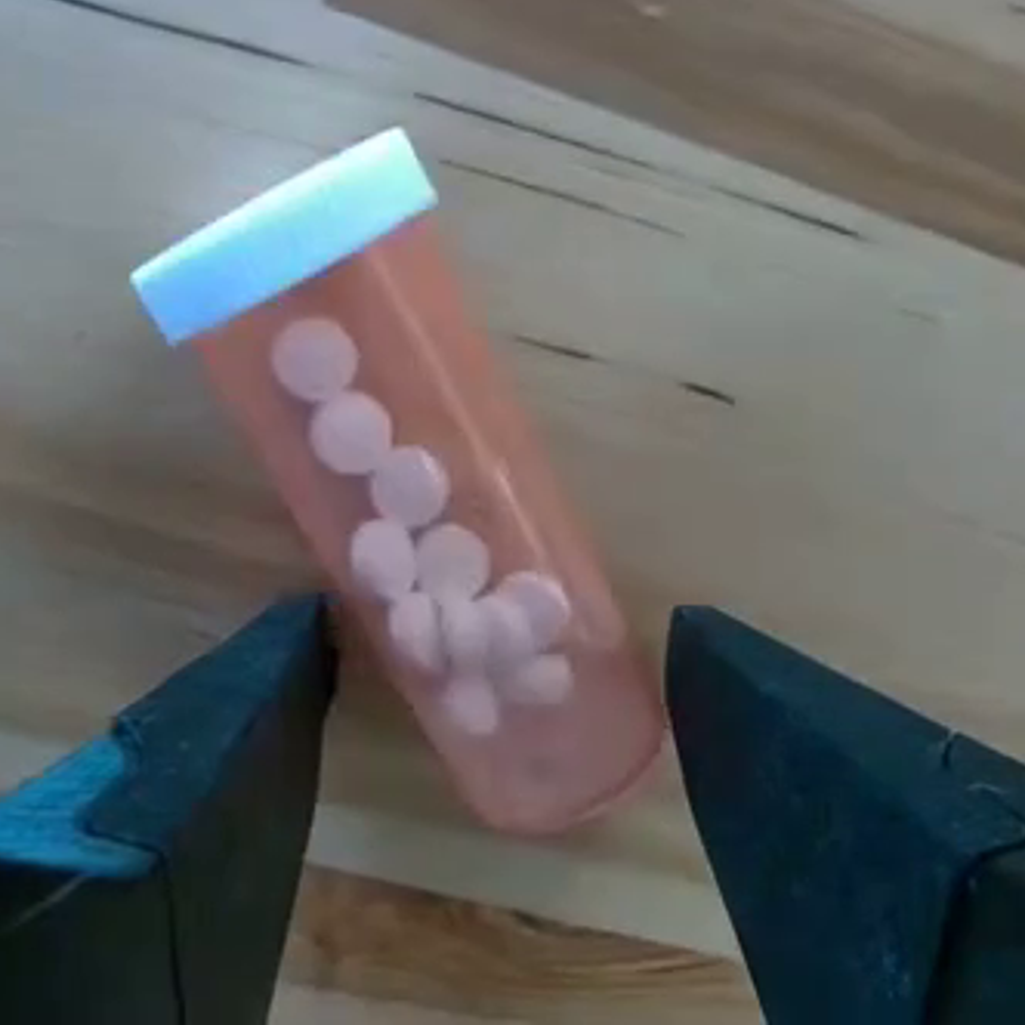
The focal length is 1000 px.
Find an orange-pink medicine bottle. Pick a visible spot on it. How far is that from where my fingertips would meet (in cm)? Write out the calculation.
Where the fingertips would meet: pixel (512, 652), depth ~ 11.0 cm
Orange-pink medicine bottle: pixel (307, 294), depth ~ 9.0 cm
Forward = object depth - fingertip depth = 9.0 - 11.0 = -2.0 cm
Right of the fingertips ~ -2.0 cm
Down from the fingertips ~ -3.5 cm
Total distance = sqrt(forward**2 + right**2 + down**2) = sqrt((-2.0)**2 + (-2.0)**2 + (-3.5)**2) = 4.5 cm
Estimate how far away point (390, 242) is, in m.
0.09
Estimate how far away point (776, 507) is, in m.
0.11
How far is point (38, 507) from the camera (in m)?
0.10
